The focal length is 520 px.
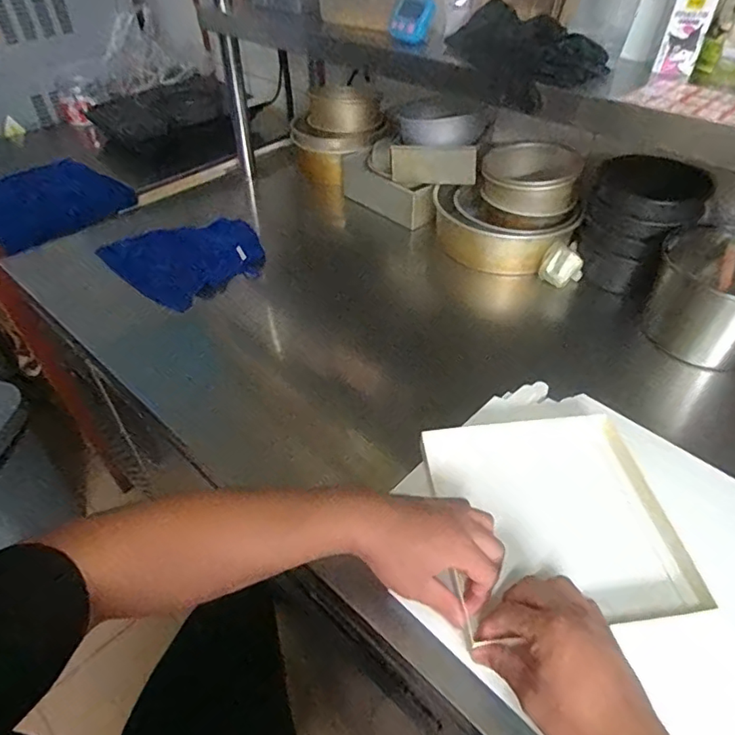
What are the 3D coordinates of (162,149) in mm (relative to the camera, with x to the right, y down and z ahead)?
(-495, -526, 1257)

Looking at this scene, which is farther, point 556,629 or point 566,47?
point 566,47

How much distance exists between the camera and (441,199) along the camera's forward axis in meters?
0.974

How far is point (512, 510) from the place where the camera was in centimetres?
54.0

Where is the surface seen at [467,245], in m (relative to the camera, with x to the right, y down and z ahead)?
(0.170, -0.207, 0.886)

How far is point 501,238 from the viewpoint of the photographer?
854mm

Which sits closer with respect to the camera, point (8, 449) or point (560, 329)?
point (560, 329)

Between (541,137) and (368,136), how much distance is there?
0.341 meters

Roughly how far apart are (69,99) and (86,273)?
1.617 ft

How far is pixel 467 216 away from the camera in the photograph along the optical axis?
3.177 feet

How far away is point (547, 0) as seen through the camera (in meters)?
0.741

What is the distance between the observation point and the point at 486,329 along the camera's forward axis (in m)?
1.028

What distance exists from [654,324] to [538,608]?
1.760 ft

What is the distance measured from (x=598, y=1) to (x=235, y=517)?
0.745 meters

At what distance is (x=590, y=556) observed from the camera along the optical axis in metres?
0.507

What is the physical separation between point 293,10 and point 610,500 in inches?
37.22

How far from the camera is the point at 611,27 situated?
0.663 m

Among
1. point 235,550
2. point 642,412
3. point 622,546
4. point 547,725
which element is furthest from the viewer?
point 642,412

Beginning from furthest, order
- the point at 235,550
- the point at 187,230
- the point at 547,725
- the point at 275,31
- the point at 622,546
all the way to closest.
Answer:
the point at 275,31 → the point at 187,230 → the point at 622,546 → the point at 235,550 → the point at 547,725

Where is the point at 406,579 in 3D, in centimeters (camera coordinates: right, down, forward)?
(3.2, 17.6, 43.3)

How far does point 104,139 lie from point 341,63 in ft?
2.228

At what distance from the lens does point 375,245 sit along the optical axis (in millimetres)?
1263

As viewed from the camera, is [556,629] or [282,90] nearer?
[556,629]
